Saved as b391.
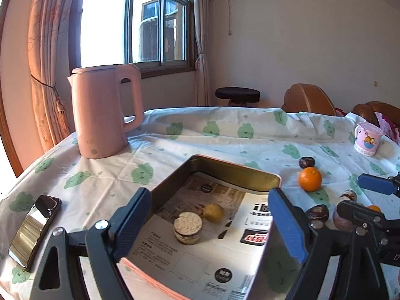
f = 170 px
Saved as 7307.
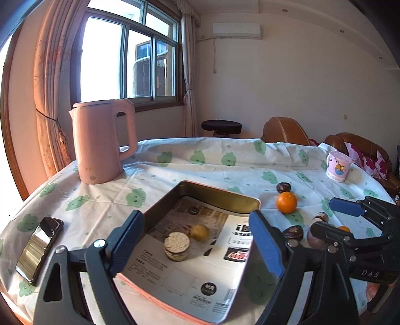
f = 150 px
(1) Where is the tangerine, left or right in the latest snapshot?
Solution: right
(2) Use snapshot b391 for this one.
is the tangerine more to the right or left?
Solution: right
